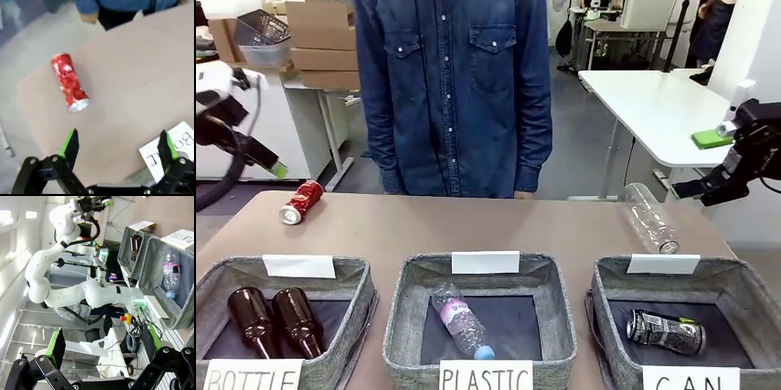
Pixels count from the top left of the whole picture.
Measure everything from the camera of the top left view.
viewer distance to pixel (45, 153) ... 33.8cm
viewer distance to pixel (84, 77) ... 36.4cm
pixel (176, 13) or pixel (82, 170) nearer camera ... pixel (82, 170)
